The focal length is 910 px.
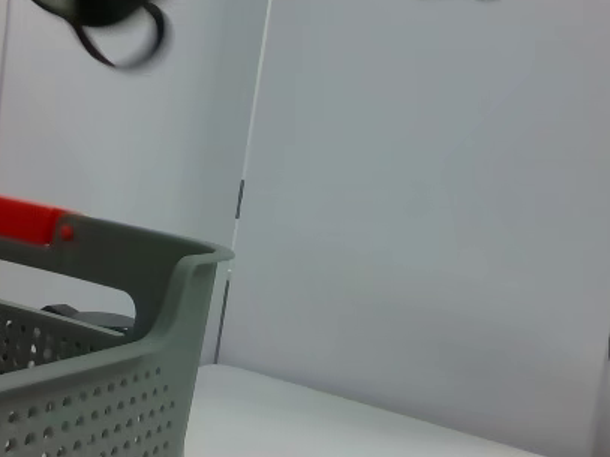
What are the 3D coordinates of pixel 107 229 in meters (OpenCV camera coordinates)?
(-0.112, 0.001, 0.509)

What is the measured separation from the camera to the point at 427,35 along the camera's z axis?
35.69 inches

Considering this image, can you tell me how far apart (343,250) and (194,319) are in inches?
20.93

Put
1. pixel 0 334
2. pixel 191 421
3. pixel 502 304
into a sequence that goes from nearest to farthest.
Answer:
pixel 0 334
pixel 191 421
pixel 502 304

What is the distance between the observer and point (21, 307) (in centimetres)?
53.3

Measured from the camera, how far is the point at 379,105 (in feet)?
3.04

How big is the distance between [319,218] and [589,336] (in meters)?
0.28

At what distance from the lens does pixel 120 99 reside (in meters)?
0.76

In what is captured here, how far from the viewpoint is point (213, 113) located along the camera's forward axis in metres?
0.90

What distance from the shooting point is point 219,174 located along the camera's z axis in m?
0.94

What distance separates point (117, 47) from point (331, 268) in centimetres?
34.1

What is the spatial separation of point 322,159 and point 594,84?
0.872 feet

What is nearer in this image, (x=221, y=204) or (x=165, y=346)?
(x=165, y=346)

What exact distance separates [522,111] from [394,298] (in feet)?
0.72

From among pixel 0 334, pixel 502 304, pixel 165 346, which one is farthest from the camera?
pixel 502 304

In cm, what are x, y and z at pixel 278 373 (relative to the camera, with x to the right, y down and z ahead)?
(-2.9, 15.8, 98.5)

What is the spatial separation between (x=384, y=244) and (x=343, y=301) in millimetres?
74

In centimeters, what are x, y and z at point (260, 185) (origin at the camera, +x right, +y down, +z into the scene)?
(-4.8, -4.7, 97.9)

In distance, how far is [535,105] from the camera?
0.88 meters

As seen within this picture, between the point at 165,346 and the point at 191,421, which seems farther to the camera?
the point at 191,421

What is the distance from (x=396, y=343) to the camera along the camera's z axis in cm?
93.6

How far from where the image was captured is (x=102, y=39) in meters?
0.72
